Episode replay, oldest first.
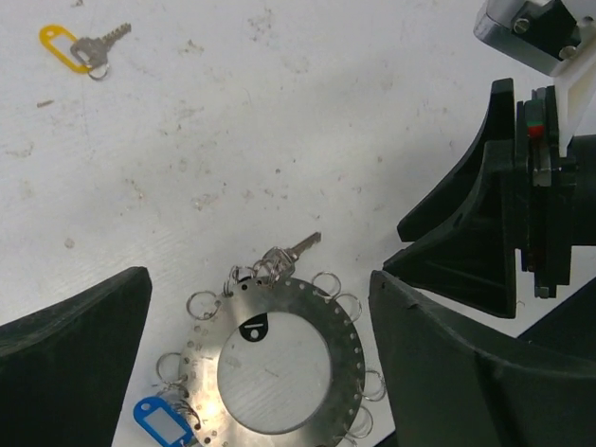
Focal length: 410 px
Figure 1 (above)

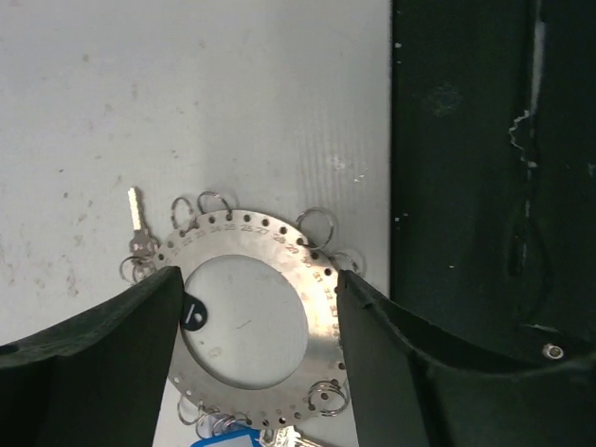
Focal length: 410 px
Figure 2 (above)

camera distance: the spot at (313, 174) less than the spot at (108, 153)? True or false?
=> True.
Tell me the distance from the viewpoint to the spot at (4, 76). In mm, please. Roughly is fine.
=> 284
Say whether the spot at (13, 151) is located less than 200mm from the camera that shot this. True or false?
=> False.
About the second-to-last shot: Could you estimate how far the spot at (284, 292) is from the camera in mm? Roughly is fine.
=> 314
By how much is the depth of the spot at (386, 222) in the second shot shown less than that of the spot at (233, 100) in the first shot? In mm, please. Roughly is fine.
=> 121
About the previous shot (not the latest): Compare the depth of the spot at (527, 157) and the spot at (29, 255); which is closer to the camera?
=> spot at (527, 157)
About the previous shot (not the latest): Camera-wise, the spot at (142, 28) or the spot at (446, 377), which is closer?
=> spot at (446, 377)
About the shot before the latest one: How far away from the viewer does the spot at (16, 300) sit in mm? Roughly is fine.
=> 263
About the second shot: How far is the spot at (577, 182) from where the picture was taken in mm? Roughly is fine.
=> 193
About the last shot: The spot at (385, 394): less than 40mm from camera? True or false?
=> False.
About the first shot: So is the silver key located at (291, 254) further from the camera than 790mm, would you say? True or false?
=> False.
